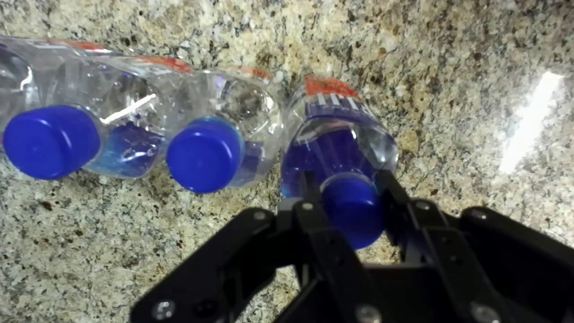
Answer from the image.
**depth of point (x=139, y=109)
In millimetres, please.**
177 mm

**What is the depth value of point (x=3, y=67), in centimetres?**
16.4 cm

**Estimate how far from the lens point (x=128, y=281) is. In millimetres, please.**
372 mm

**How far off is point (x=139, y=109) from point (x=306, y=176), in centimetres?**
9.8 cm

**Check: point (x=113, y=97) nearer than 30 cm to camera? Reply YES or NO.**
YES

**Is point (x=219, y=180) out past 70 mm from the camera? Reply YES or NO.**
YES

